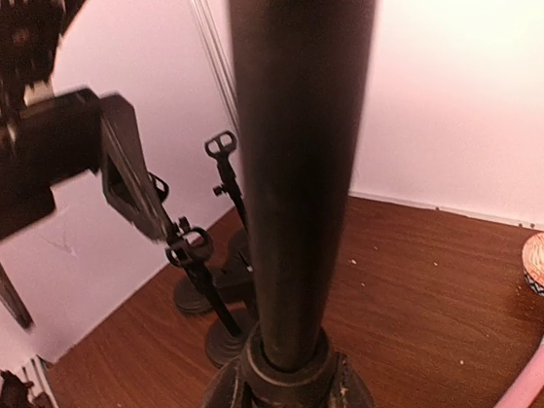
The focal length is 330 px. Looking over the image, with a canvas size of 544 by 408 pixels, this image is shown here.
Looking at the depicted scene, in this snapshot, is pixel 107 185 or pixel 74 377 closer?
pixel 107 185

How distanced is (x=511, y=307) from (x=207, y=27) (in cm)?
82.0

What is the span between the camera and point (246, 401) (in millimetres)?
68

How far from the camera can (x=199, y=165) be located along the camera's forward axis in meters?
0.774

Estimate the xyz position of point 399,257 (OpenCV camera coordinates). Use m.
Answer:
(0.211, 0.090, 0.516)

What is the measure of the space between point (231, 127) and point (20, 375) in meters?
0.774

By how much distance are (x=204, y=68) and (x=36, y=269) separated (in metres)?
0.581

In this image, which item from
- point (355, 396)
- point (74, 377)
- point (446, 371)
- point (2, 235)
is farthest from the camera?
point (74, 377)

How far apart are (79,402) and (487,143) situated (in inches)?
32.16

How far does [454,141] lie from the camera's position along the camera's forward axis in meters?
0.513

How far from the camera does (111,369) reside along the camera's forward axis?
47.3 centimetres

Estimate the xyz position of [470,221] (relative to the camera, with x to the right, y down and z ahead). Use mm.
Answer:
(360, 34, 526)

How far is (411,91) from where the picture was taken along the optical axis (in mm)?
517

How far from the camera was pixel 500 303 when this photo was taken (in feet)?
1.230

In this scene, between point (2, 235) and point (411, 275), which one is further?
point (411, 275)

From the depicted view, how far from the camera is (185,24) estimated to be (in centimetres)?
67.1

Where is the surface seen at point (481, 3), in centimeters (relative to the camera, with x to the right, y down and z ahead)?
(30.3, -29.2, 35.1)

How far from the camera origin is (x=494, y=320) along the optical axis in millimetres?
358

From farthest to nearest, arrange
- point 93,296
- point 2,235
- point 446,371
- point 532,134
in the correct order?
point 93,296 → point 532,134 → point 446,371 → point 2,235

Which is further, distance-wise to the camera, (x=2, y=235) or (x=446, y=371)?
(x=446, y=371)

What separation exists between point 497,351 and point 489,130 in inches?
13.63

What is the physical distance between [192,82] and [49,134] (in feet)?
2.062

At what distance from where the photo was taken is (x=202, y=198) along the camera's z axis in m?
0.797
